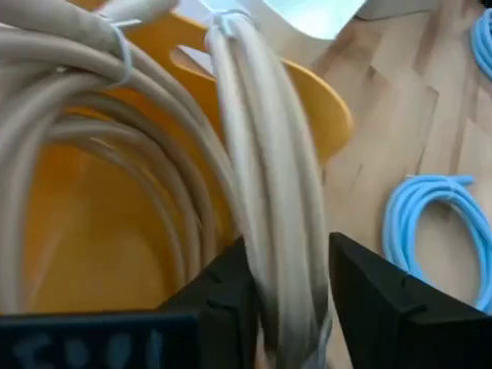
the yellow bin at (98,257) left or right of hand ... left
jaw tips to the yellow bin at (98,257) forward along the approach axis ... 47 millimetres
